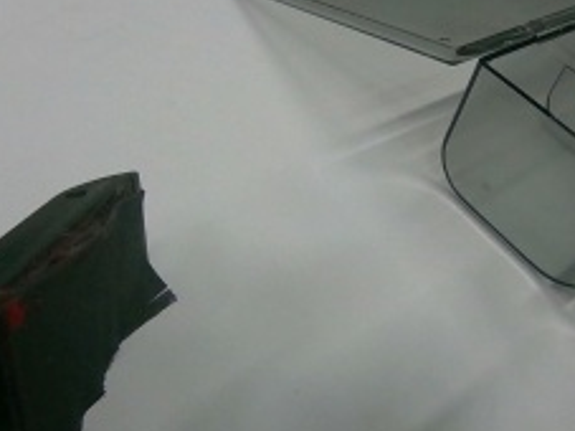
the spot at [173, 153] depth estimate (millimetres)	167
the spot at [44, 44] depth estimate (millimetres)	189
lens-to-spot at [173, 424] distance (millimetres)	120
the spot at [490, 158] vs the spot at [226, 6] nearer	spot at [490, 158]
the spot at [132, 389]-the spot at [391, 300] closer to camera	spot at [132, 389]
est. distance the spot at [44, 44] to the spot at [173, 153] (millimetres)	65
